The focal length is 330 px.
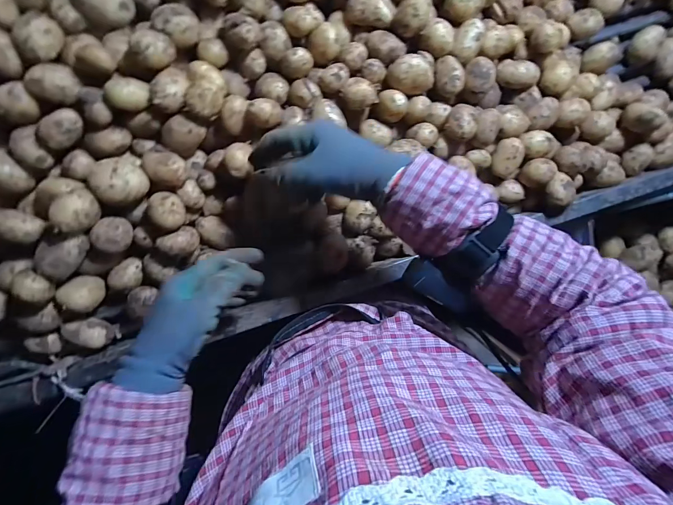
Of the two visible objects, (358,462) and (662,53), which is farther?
(662,53)

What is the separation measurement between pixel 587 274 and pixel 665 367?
80 millimetres

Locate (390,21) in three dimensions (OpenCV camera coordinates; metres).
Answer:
(0.071, -0.306, 0.427)

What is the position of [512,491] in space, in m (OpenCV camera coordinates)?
(0.066, 0.089, 0.125)

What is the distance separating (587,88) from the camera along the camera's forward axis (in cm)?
48.0

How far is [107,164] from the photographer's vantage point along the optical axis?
1.269 ft

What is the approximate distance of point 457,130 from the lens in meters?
0.42

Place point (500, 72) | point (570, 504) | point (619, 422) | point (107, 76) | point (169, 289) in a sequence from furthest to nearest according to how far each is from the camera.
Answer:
point (500, 72)
point (107, 76)
point (169, 289)
point (619, 422)
point (570, 504)

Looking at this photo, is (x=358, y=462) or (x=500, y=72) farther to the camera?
(x=500, y=72)

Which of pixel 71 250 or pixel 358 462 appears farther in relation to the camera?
pixel 71 250

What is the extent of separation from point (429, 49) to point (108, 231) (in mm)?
478

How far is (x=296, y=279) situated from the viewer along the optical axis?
1.558ft

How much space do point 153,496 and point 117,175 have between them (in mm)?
331

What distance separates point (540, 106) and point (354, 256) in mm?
333

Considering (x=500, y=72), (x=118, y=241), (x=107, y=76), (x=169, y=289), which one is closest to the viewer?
(x=169, y=289)

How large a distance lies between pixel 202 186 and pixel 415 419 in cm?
38.3

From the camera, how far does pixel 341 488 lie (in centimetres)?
13.6

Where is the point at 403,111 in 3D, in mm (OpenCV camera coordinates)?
(88, -188, 431)

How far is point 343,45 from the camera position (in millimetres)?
430

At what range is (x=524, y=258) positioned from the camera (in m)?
0.28

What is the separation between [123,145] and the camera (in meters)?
0.41

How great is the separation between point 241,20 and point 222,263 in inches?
11.69

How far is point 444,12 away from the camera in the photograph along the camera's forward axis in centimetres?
43.8
